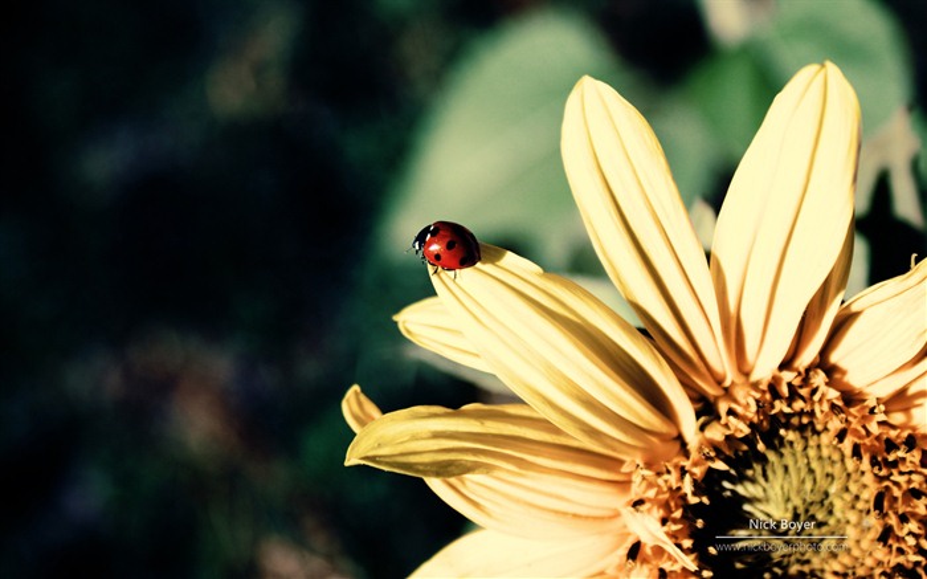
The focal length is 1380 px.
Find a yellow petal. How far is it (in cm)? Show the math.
Pixel: (644, 228)
Opposite edges: (580, 80), (715, 395)
Span in the image = sqrt((715 - 580)**2 + (395 - 80)**2) = 343 px
True span ~ 3.7 cm
Distance = focal length * true span / span in the image = 1380 * 3.7 / 343 = 14.9 cm
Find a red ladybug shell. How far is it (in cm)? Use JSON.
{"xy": [446, 245], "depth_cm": 15.0}
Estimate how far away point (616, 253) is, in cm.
15.1
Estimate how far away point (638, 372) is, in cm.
15.4
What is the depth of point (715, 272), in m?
0.15
